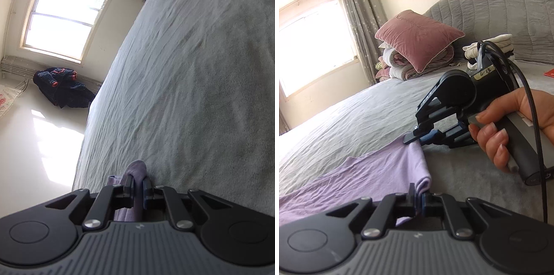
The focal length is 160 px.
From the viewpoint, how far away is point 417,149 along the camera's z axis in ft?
0.69

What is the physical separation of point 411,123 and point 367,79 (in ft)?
7.57

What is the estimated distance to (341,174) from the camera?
239 millimetres

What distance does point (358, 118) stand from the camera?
58.2 centimetres

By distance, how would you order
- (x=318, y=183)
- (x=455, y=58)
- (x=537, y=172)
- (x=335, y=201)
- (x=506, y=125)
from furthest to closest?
(x=455, y=58), (x=318, y=183), (x=335, y=201), (x=506, y=125), (x=537, y=172)

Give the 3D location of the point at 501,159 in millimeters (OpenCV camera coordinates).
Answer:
(78, 19, 130)

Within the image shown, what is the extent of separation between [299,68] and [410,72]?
222.9cm

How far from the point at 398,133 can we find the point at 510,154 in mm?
248

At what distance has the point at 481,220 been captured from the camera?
0.215 ft

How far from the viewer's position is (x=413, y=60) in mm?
941

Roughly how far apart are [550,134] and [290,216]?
1.192 feet

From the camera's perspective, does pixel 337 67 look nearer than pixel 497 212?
No

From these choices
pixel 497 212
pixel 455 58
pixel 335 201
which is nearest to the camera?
pixel 497 212

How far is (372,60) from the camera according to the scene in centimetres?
223.3

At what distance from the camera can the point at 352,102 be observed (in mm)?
979

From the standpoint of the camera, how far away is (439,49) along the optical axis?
0.89 m

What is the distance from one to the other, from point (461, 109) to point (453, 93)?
0.080 feet

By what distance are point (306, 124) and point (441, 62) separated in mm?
1194

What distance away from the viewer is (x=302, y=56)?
6.207ft

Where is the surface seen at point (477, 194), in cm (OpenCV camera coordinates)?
(6.3, 5.8, 14.7)

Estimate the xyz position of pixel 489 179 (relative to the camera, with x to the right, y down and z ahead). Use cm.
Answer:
(8.1, 4.6, 15.9)

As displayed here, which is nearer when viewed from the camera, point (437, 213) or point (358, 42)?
point (437, 213)

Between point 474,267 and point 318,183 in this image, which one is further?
point 318,183
